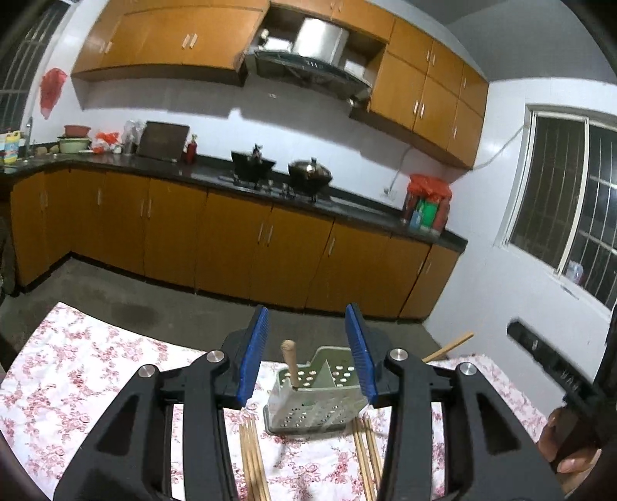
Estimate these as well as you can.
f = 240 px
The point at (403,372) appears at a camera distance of 2.7 inches.
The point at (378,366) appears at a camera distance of 3.0 inches.
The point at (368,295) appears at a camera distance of 66.6 inches.
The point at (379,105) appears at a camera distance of 54.2 inches.
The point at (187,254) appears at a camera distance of 52.8 inches.
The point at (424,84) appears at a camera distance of 52.6 inches.
